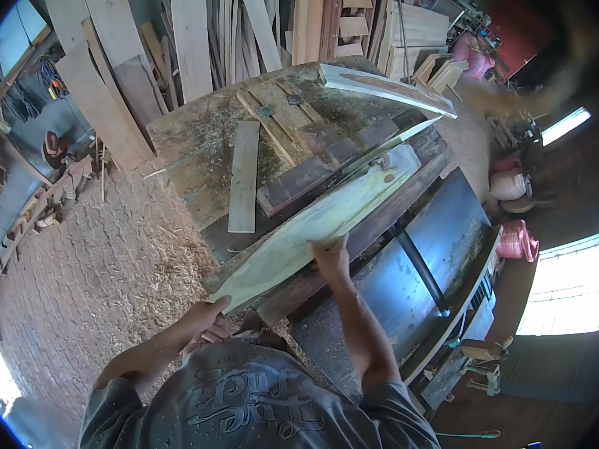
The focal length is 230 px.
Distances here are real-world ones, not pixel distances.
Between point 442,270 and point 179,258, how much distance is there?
138.5 cm

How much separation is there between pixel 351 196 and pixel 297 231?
7.49 inches

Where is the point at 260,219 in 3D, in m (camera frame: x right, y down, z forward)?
(-0.100, -0.012, 0.593)

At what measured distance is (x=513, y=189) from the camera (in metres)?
1.959

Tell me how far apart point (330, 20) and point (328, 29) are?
3.26 inches

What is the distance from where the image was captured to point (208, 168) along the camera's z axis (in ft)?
1.957

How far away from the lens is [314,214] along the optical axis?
0.602 meters

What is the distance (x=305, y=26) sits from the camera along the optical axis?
52.98 inches

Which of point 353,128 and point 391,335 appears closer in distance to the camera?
point 391,335

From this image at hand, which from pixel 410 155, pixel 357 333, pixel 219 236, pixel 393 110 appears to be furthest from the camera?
pixel 393 110

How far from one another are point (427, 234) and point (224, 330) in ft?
2.424

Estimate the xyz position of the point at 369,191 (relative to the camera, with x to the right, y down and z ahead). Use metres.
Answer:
(0.210, -0.097, 0.664)

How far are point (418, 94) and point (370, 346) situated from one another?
114.6cm

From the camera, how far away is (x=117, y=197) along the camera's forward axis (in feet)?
4.168

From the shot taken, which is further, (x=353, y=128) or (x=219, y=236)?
(x=353, y=128)

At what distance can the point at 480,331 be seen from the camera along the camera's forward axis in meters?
0.811

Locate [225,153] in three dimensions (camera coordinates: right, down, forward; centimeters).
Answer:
(-21.1, -20.4, 61.9)

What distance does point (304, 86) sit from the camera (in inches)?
30.28

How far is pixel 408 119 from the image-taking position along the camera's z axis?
86.4 cm

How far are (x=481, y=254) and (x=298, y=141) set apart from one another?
91.2 cm

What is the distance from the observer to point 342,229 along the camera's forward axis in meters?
0.621

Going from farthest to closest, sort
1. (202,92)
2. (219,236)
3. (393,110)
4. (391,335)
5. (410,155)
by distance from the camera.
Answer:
(202,92), (393,110), (410,155), (391,335), (219,236)
